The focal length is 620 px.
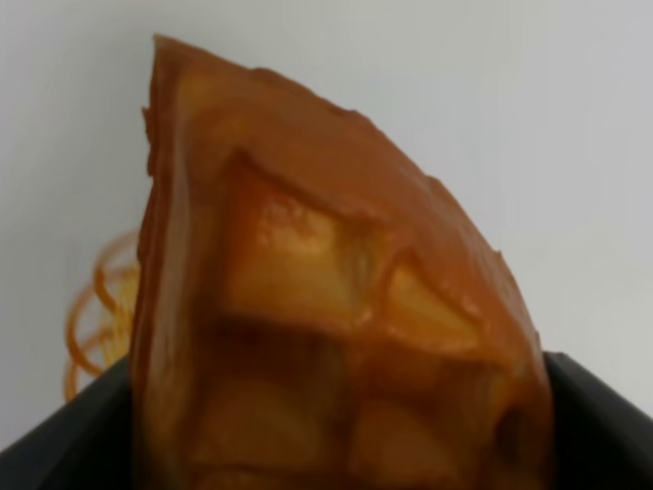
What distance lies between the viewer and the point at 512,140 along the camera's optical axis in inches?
11.11

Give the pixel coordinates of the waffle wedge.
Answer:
[336, 327]

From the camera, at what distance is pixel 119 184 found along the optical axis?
0.913 feet

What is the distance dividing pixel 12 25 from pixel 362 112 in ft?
0.564

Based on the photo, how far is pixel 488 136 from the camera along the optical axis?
283 millimetres

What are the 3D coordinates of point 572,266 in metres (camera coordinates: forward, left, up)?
(0.270, -0.106, -0.009)

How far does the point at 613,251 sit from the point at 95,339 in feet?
0.740

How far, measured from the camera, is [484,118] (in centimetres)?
28.5

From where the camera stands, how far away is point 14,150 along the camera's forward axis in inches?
11.10

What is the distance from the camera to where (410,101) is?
28.7cm

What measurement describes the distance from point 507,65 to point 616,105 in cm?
5.2

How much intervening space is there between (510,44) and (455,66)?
0.028m

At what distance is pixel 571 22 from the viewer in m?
0.292

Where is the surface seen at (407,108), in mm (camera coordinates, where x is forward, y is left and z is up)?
(287, -37, 63)

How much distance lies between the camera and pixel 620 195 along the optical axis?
10.84 inches
